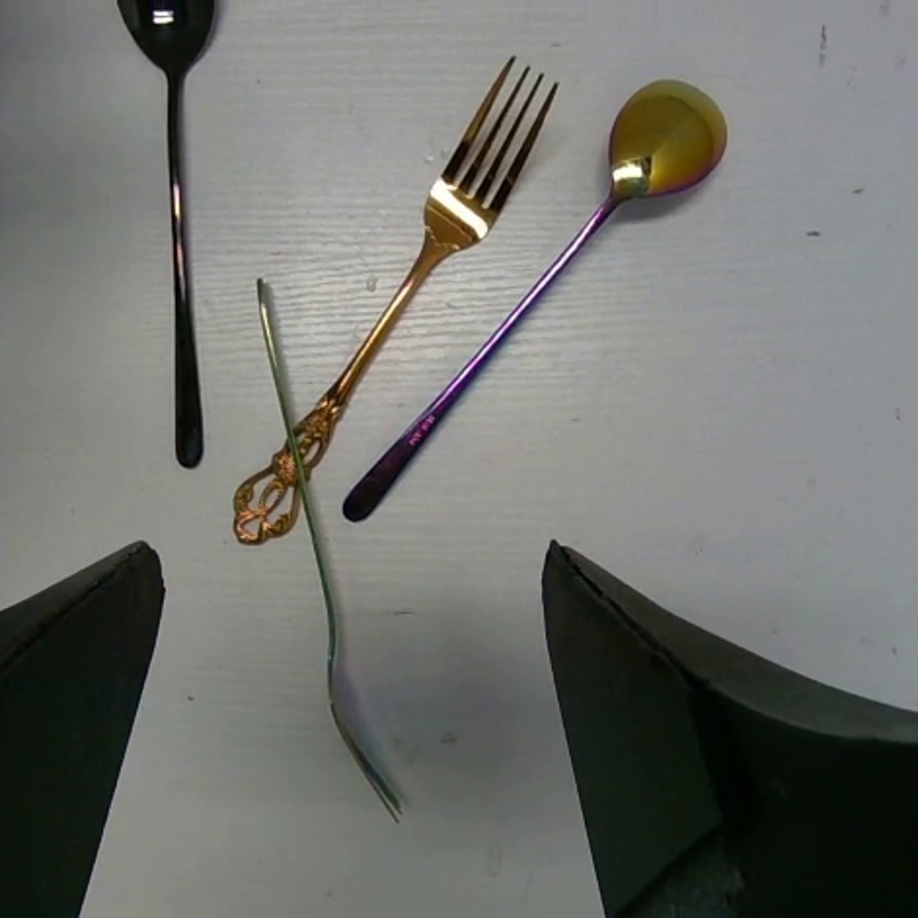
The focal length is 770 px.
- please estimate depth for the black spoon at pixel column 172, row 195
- 11.8 inches
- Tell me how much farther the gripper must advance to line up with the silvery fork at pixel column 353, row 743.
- 1.1 inches
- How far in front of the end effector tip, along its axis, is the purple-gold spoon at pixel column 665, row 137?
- 7.4 inches
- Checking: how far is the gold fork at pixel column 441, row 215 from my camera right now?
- 11.4 inches
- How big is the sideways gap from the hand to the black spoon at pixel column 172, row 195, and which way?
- Left by 3.1 inches
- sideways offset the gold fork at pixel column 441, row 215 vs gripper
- Right by 1.1 inches
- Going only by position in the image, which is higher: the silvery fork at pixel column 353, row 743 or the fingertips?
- The fingertips
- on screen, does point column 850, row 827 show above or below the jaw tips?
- Below
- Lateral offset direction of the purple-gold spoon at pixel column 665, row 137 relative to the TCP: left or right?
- Right
